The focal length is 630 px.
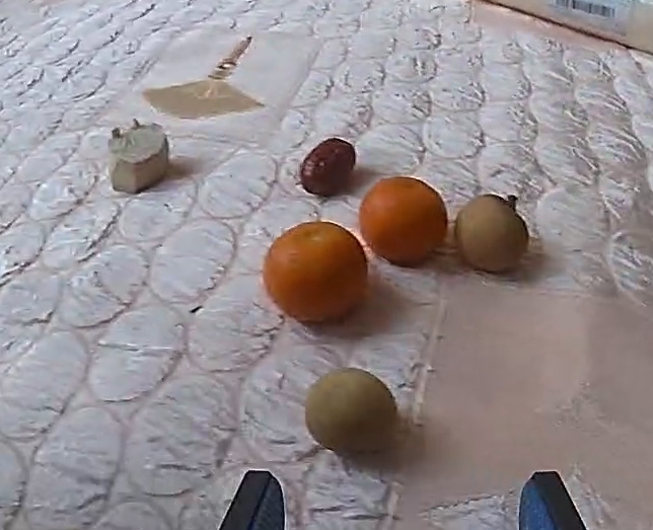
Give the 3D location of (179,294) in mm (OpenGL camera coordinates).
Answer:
(-53, -10, -222)

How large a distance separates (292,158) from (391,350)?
118 millimetres

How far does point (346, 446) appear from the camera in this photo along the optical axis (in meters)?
0.165

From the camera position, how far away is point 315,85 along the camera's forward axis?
1.102ft

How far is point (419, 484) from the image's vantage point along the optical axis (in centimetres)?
16.4

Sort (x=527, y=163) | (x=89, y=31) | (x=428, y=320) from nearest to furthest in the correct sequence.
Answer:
(x=428, y=320) → (x=527, y=163) → (x=89, y=31)

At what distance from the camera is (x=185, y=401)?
0.615ft

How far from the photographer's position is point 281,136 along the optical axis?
0.298m

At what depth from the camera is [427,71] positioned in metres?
0.347

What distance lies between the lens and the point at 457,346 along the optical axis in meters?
0.199

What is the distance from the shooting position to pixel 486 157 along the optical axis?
0.281 meters

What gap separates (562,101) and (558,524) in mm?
280

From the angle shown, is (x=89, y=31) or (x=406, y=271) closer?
(x=406, y=271)

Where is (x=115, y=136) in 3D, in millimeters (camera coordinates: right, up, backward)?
(-96, 59, -269)

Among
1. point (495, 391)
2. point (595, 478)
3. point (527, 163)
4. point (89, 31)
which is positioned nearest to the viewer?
point (595, 478)

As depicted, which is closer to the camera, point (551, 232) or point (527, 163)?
point (551, 232)

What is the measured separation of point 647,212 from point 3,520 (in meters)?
0.273

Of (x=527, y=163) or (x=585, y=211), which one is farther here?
(x=527, y=163)

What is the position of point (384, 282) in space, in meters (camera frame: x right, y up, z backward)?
(0.021, -0.006, -0.222)

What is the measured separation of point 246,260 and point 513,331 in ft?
0.330

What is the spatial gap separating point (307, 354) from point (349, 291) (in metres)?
0.024

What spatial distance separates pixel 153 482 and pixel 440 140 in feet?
0.662

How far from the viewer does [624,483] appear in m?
0.157
